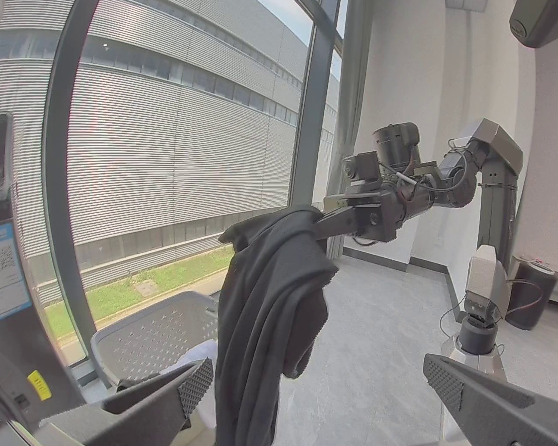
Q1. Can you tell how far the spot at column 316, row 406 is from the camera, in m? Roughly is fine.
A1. 0.66 m from the camera.

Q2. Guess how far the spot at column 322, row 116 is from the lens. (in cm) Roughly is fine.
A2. 162 cm.

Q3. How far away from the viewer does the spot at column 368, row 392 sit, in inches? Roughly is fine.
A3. Roughly 28 in.

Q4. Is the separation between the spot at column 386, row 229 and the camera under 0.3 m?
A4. Yes.

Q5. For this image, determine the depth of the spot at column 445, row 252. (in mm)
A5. Close to 1976 mm.

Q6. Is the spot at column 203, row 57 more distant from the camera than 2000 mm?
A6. No.

